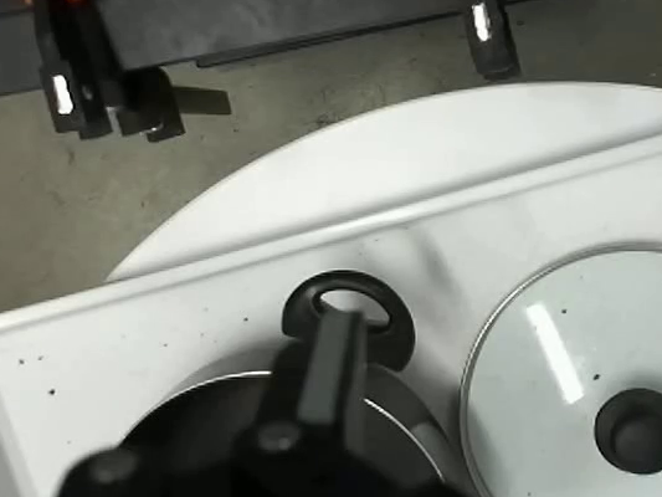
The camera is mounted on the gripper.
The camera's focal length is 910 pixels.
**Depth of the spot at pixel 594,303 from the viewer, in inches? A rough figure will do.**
Its depth is about 25 in.

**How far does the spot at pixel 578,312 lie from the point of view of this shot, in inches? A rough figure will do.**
It's roughly 25 in from the lens.

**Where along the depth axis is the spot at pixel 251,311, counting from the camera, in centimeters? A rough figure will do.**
68 cm or so.

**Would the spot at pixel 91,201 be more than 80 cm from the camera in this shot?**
Yes.

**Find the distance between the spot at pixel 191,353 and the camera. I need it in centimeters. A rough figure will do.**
Roughly 69 cm from the viewpoint.

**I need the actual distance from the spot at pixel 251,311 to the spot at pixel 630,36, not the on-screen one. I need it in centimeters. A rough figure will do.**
Just about 82 cm.

